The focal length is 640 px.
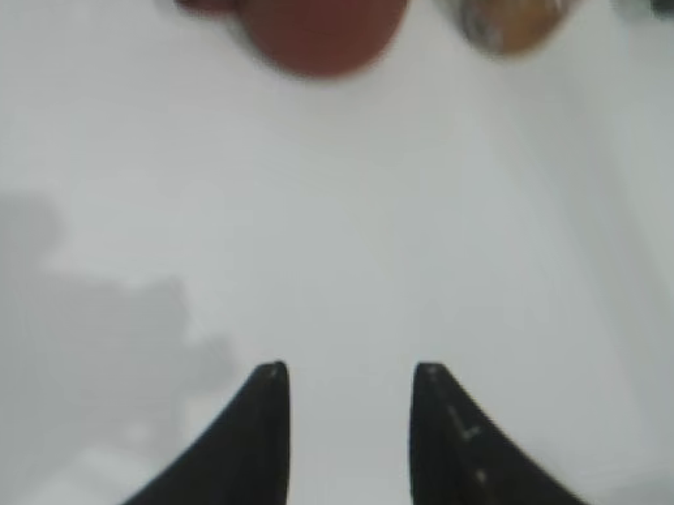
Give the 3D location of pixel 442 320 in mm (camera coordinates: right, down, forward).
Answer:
(53, 34, 321)

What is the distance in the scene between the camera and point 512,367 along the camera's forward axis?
32.0 cm

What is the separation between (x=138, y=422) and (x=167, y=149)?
0.13 m

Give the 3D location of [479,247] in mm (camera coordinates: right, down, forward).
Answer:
(74, -3, 336)

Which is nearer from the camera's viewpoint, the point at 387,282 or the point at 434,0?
the point at 387,282

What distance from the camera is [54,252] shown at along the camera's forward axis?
0.977 feet

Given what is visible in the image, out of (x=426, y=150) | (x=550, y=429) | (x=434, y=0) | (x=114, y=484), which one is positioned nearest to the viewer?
(x=114, y=484)

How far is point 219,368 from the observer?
0.971ft

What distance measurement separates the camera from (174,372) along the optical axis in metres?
0.29

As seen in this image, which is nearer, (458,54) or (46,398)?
(46,398)

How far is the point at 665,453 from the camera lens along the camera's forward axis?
0.32 metres

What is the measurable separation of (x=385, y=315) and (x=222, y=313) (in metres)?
0.08

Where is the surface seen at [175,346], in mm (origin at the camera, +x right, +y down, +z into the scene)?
(-74, 43, 295)

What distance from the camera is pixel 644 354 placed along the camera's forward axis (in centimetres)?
33.4

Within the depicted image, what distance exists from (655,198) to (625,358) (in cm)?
9.5

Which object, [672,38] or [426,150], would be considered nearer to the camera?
[426,150]

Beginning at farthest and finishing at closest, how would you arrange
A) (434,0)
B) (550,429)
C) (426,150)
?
(434,0) > (426,150) > (550,429)

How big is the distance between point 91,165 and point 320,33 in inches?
5.01

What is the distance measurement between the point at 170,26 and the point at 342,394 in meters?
0.21

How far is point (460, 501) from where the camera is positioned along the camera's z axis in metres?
0.08

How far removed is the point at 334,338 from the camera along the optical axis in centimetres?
30.9

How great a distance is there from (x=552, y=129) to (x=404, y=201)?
101 millimetres

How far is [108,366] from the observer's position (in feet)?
0.94
